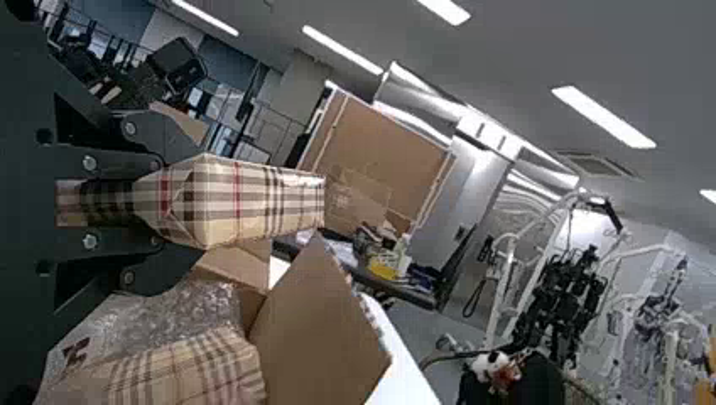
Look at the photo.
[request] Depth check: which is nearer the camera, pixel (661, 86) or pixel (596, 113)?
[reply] That would be pixel (661, 86).
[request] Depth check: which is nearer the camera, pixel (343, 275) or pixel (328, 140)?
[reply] That would be pixel (343, 275).
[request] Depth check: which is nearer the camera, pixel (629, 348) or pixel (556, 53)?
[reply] That would be pixel (556, 53).
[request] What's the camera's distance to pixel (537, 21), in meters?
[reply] 2.78 metres.
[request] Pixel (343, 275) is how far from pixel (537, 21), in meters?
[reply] Around 3.21 metres.
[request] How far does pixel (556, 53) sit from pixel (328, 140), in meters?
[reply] They're about 2.12 metres apart.
